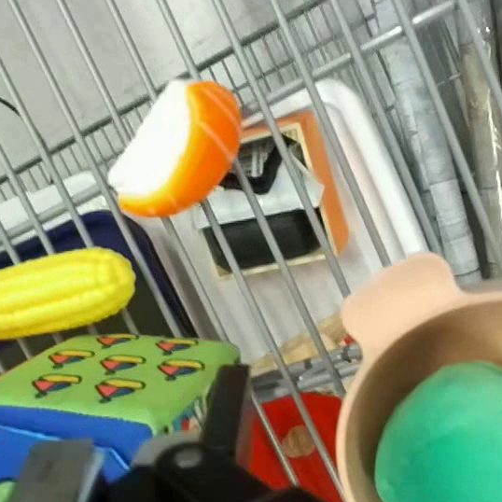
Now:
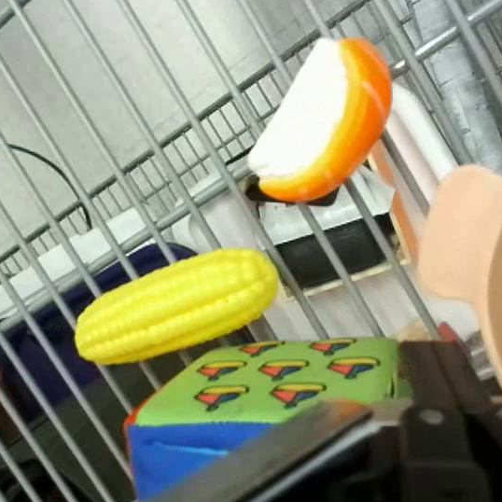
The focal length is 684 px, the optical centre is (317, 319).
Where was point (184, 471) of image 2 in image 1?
[9, 447]
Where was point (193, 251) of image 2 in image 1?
[133, 223]
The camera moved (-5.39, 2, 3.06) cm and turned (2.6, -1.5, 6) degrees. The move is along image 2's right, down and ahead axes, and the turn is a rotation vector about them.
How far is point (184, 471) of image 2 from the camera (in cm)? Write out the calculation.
Same point in image 1: (9, 447)
Lens distortion: small
Without the rotation = (9, 447) rotated by (-2.6, 1.5, -6) degrees = (44, 508)
Disparity in x = 44 - 184 = -140 px
Pixels from centre = 44 - 317 = -273 px
Depth = (focal length * move right - pixels from centre * move ahead) / disparity = (684 * (-5.39) - (-273) * 3.06) / (-140) = (-3686.76 - (-835.38)) / (-140) = -2851.38 / (-140) = 20.4 cm
